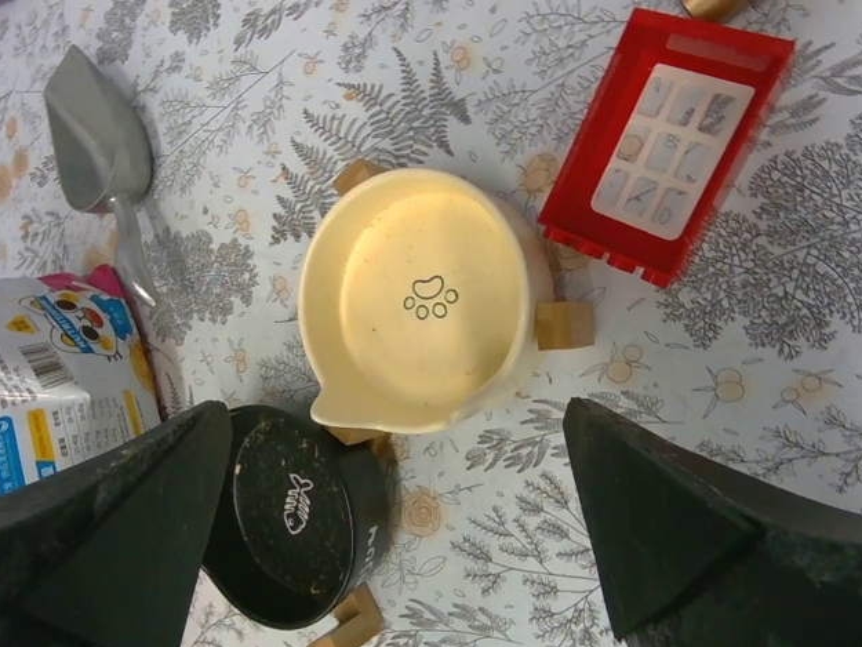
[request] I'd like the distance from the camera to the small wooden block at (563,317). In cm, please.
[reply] 25.3 centimetres from the camera.
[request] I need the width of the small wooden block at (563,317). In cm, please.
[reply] Somewhere near 2.0 centimetres.
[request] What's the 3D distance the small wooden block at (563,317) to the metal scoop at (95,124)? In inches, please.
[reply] approx 15.4 inches
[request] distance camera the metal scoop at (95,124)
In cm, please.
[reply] 45.0 centimetres from the camera.
